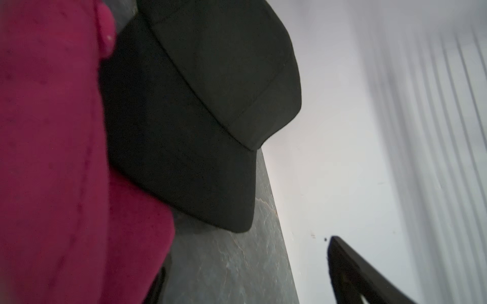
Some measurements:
With a tolerance of 40 mm, is the gripper pointed at the black baseball cap? no
With 170 mm more along my pointing direction, would I still be short of the black baseball cap? no
